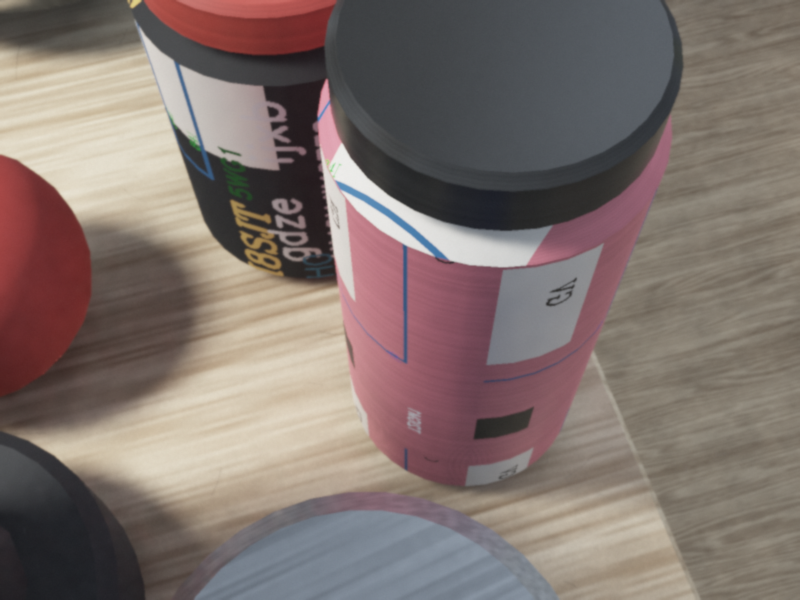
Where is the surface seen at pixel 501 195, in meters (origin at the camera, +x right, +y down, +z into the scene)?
(0.015, -0.016, 0.144)

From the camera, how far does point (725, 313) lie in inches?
45.30

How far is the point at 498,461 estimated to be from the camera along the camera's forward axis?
0.247 m

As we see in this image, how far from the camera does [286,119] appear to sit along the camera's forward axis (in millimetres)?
227

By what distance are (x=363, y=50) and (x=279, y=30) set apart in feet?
0.191

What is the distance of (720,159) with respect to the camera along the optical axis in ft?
4.125

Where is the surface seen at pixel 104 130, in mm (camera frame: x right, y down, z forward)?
(-101, -58, 328)

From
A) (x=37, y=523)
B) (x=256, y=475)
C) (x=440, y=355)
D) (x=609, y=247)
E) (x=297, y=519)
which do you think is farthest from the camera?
(x=256, y=475)

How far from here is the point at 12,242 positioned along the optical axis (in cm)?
24.0

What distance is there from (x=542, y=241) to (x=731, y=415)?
3.303 feet

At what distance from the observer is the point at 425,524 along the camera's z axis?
0.141 m

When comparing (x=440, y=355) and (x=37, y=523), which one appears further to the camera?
(x=37, y=523)

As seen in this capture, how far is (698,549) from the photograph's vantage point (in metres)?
1.019

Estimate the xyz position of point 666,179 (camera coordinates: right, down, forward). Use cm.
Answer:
(34.4, -15.6, 124.3)

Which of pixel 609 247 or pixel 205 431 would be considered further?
pixel 205 431

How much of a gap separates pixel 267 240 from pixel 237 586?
0.499ft

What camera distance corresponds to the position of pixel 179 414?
279 mm

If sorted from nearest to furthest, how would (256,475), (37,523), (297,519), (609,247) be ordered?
(297,519), (609,247), (37,523), (256,475)

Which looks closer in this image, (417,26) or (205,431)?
(417,26)

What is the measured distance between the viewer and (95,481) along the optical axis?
0.270 meters

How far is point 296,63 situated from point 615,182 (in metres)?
0.093

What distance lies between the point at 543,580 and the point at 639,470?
5.45 inches

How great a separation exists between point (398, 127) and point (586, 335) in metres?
0.074
